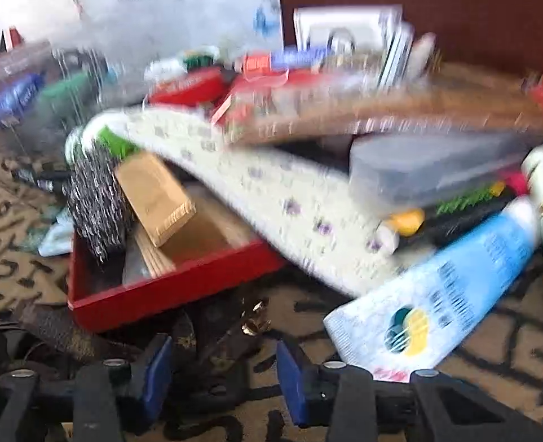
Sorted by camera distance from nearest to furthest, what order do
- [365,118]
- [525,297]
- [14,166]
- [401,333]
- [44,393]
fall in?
[44,393] < [401,333] < [525,297] < [365,118] < [14,166]

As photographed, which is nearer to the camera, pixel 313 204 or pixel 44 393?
pixel 44 393

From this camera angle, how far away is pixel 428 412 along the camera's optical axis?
7.1cm

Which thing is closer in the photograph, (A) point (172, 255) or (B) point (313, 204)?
(A) point (172, 255)

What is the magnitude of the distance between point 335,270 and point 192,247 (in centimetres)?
6.5

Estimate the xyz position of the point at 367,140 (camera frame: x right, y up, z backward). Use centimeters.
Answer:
(5.1, 4.3, -21.8)

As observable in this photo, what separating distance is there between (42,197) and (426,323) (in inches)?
12.88

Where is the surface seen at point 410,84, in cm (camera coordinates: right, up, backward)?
(10.4, 10.1, -28.9)

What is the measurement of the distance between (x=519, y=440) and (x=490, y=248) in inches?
5.34

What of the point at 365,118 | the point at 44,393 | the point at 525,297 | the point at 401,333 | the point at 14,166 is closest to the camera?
the point at 44,393

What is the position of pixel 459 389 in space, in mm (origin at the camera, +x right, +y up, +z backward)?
(42, -35, -80)

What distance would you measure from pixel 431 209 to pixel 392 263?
3.2 cm

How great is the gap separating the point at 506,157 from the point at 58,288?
0.278 m

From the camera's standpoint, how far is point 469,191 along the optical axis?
202 millimetres

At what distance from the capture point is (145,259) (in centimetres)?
20.0

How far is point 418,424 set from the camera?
7.4 centimetres

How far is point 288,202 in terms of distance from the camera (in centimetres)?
20.7

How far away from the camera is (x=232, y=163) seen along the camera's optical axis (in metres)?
0.216

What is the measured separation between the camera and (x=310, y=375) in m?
0.096

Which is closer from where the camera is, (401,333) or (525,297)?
(401,333)

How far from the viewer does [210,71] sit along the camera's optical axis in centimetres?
39.5

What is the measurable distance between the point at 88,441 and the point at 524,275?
21.0 cm

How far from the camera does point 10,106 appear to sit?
38.9 cm
